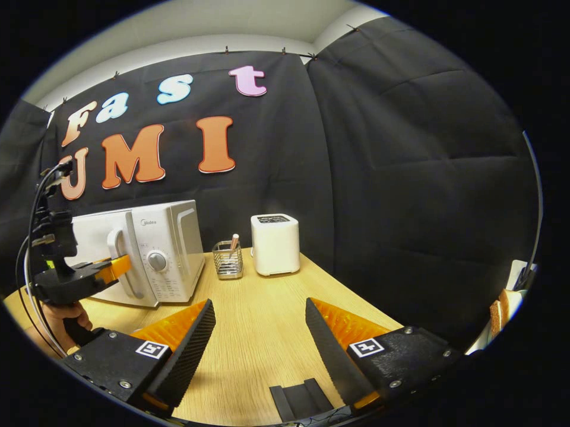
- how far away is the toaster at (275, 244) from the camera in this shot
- about 45.6 cm
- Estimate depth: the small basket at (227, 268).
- about 46.9 cm
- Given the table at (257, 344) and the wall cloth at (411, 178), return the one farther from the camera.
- the wall cloth
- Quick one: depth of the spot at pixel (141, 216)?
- about 27.5 cm
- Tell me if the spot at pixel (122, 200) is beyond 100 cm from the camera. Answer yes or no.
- no
